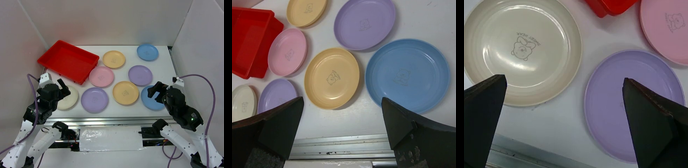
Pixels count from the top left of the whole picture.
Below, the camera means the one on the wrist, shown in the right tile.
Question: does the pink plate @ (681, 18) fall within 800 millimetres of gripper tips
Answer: yes

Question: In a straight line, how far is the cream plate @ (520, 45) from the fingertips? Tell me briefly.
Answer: Estimated at 243 millimetres.

